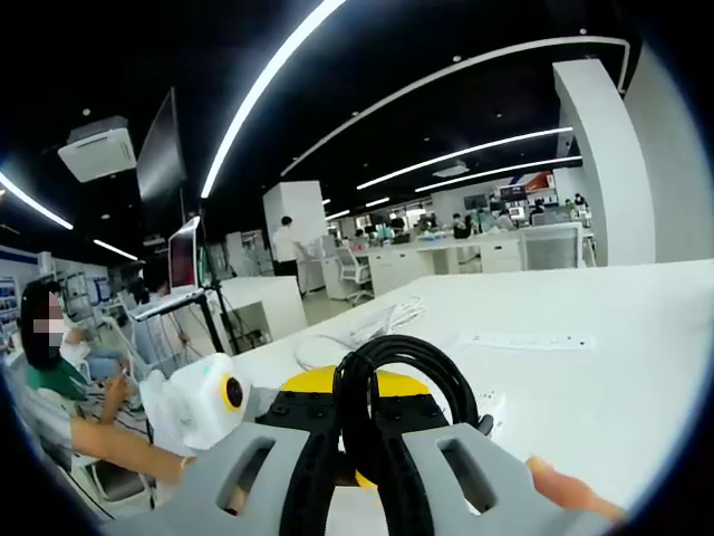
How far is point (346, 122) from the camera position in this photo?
9.478ft

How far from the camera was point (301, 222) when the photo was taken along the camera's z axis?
4740 millimetres

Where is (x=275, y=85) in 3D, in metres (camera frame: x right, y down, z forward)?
(-0.878, -2.009, 1.913)

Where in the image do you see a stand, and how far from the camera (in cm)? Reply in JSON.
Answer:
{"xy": [210, 321], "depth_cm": 82.5}

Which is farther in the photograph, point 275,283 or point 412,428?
point 275,283

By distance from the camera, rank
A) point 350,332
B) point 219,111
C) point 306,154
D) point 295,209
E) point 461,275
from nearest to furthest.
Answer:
point 350,332 → point 461,275 → point 219,111 → point 306,154 → point 295,209

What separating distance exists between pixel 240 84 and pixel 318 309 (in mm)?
3217

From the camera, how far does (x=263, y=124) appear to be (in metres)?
2.64

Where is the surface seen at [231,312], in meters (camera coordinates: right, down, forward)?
(-1.117, 0.403, 1.908)

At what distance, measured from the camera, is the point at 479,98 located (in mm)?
2277

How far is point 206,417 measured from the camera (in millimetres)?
107

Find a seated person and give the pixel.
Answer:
[51,357]

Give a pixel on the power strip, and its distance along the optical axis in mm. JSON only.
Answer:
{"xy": [524, 340], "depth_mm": 356}

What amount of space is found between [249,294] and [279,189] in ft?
10.73

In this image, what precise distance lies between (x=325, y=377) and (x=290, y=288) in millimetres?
2258

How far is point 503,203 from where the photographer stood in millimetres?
4187

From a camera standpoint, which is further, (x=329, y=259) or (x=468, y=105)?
(x=329, y=259)

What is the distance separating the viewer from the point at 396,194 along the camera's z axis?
5.20 metres

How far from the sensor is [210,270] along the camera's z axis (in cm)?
144.7

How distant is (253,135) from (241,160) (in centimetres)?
81.4
